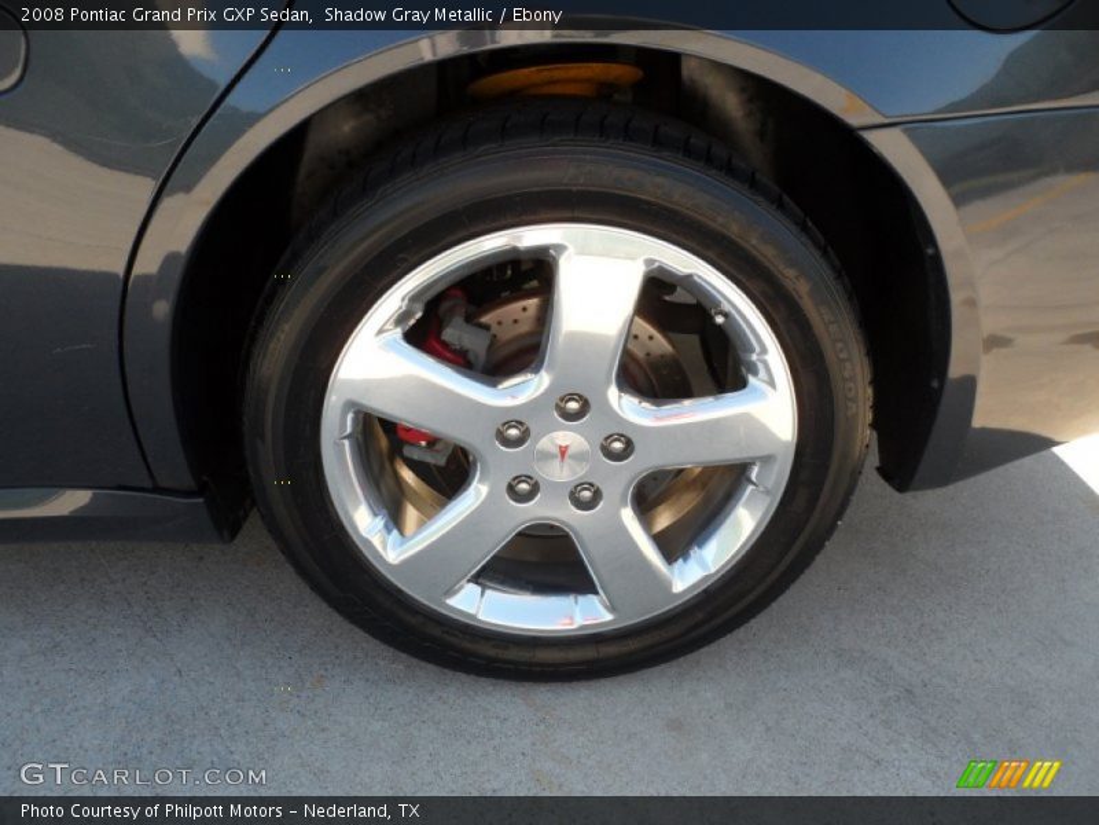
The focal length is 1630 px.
Checking: how far is the black tire from my camera right now?
1) 2.75 m 2) 0.93 m 3) 1.60 m

3

What distance separates the car wheel at pixel (x=558, y=391) from the brake rotor at pixel (x=636, y=373)?
1) 0.18 m 2) 0.09 m

1

distance the wheel well at pixel (x=668, y=88) and the red brake caliper at pixel (x=438, y=352)
1) 0.11 m 2) 0.37 m 3) 0.68 m 4) 0.20 m

2

Range to the red brake caliper?
1) 1.78 m 2) 0.81 m

1

dist the black tire at pixel (x=497, y=198) to the spot at (x=83, y=151)?
1) 0.39 m 2) 1.24 m 3) 0.70 m 4) 0.22 m

1

I want to know how far the car wheel at pixel (x=558, y=391) is from the camera.
1) 1.67 m 2) 7.64 m 3) 16.33 m 4) 3.57 m

1

From the camera, how far is the wheel well?
1) 1.72 m 2) 3.04 m

1

Could you estimate how far the brake rotor is from the camera?
1) 1.83 m 2) 3.10 m 3) 1.08 m 4) 0.63 m

1

